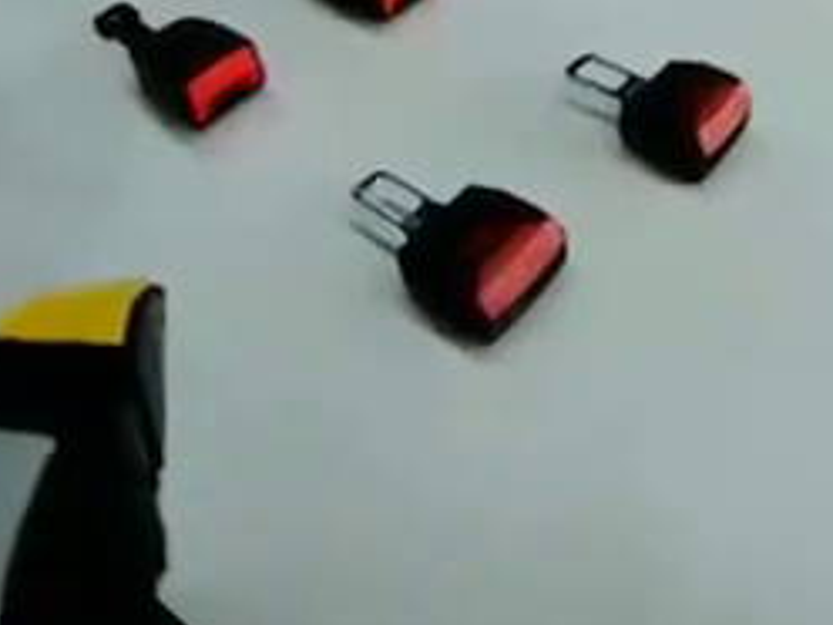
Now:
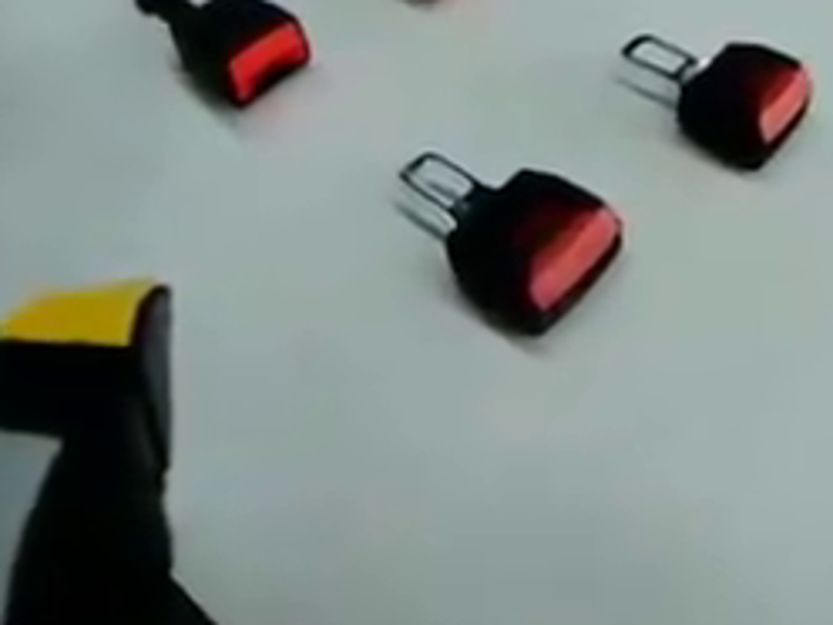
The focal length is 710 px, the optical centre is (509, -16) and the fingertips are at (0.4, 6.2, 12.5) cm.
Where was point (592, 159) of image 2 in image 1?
[538, 175]
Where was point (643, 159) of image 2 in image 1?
[587, 174]
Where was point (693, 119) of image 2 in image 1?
[635, 134]
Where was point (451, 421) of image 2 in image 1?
[409, 429]
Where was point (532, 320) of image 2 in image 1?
[482, 329]
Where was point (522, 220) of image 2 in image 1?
[469, 232]
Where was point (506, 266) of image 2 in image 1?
[455, 277]
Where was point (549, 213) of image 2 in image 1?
[495, 226]
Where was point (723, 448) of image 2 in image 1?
[675, 452]
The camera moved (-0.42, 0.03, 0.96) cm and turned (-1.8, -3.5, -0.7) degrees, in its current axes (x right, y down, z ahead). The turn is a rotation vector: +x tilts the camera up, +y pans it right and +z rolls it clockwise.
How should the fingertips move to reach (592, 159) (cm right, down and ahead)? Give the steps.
Match in image 1: (538, 175)
Lens distortion: too large to triangulate
Estimated depth ≈ 28.6 cm
Right of the camera ≈ 3.5 cm
Down from the camera ≈ 7.3 cm
From the fingertips = (right, down, depth) - fingertips = (3.5, 7.3, 28.6) - (0.4, 6.2, 12.5) = (3.1, 1.1, 16.1) cm
Is that point where the fingertips would close? no
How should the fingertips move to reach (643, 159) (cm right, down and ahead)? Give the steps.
Match in image 1: (587, 174)
Lens distortion: too large to triangulate
Estimated depth ≈ 28.3 cm
Right of the camera ≈ 5.5 cm
Down from the camera ≈ 7.2 cm
From the fingertips = (right, down, depth) - fingertips = (5.5, 7.2, 28.3) - (0.4, 6.2, 12.5) = (5.1, 1.0, 15.8) cm
Is that point where the fingertips would close? no
